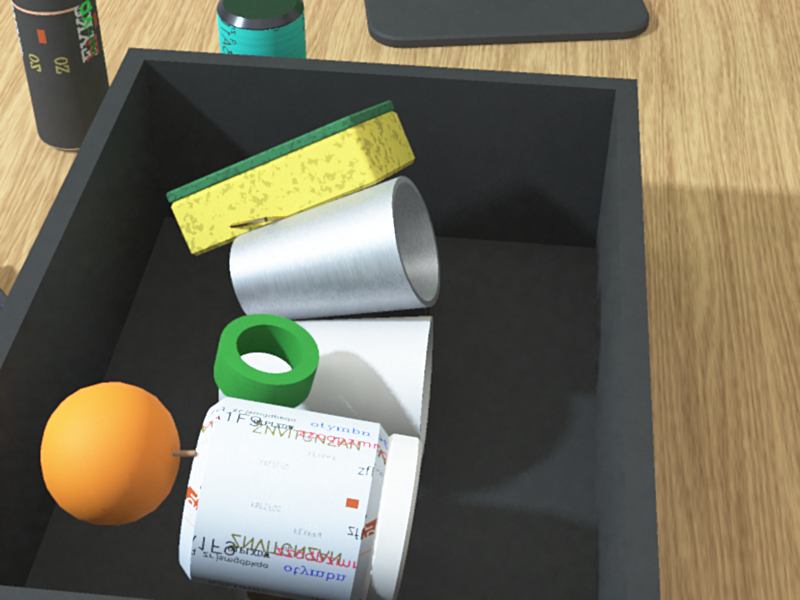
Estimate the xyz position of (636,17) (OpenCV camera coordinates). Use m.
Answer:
(0.183, -0.219, 1.061)

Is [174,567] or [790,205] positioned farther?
[790,205]

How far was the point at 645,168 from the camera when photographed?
928 mm

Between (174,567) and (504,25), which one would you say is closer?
(174,567)

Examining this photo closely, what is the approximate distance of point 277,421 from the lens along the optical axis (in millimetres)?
591

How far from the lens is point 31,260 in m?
0.66

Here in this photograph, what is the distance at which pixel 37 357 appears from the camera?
656 mm

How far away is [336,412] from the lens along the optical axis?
68.0cm

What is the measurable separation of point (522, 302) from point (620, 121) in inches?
5.04

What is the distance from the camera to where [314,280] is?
2.232ft

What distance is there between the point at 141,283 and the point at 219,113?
0.372ft

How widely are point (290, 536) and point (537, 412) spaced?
22.1 centimetres

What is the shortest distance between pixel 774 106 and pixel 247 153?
396mm

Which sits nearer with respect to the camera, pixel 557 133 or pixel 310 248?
pixel 310 248

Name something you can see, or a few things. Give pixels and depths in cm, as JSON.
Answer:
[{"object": "jar", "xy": [299, 504], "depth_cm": 57.0}]

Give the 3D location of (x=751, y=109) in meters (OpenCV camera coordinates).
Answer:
(0.253, -0.137, 0.983)

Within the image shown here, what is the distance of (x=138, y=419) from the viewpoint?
1.855ft

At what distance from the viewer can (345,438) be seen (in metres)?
0.59
